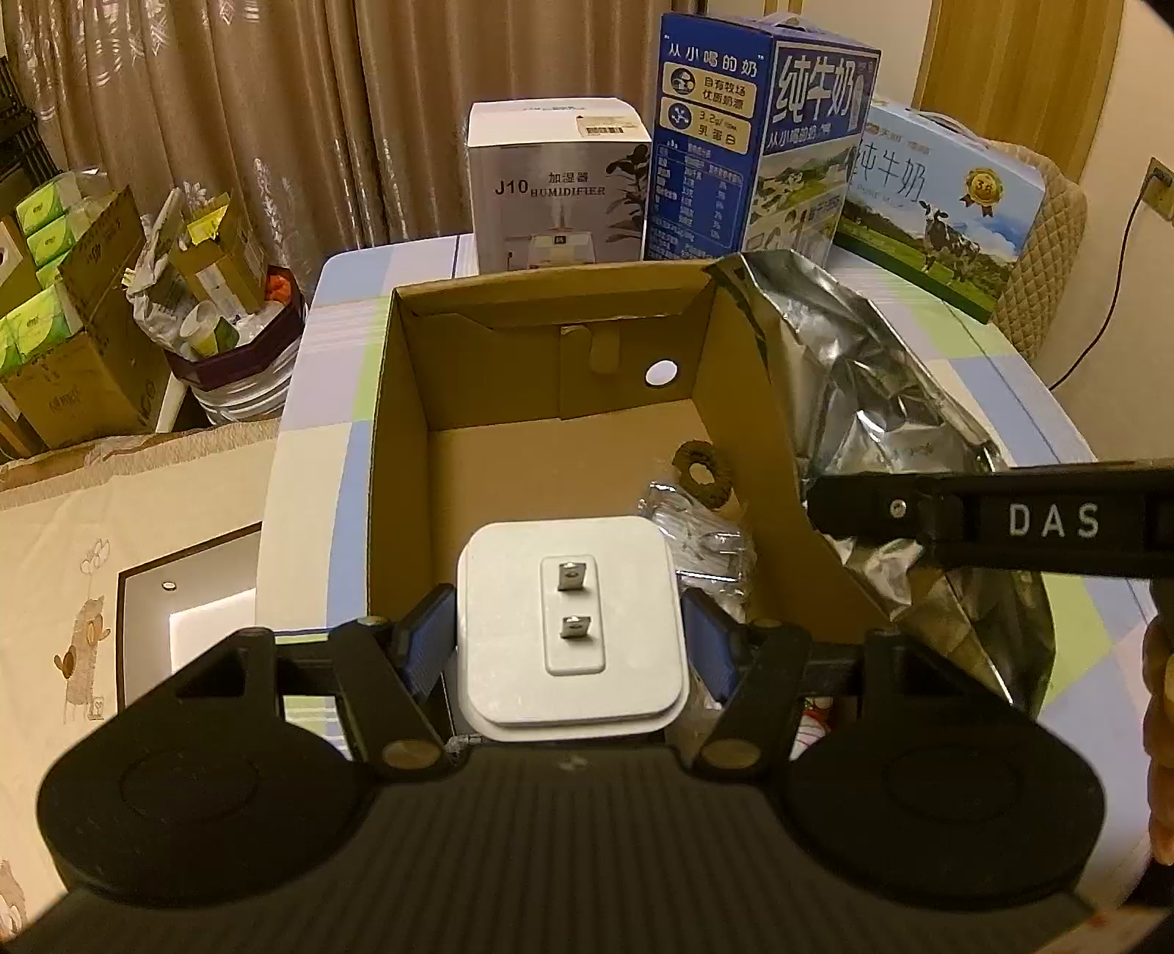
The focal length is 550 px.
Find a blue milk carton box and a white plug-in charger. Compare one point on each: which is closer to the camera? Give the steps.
Blue milk carton box: at (760, 104), depth ≈ 28.6 cm
White plug-in charger: at (569, 610), depth ≈ 13.1 cm
Depths: 13.1 < 28.6
Closer: white plug-in charger
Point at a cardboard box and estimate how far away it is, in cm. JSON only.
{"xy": [556, 170], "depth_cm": 35.5}
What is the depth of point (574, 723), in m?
0.118
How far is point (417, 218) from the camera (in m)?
1.371
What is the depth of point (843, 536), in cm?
14.4
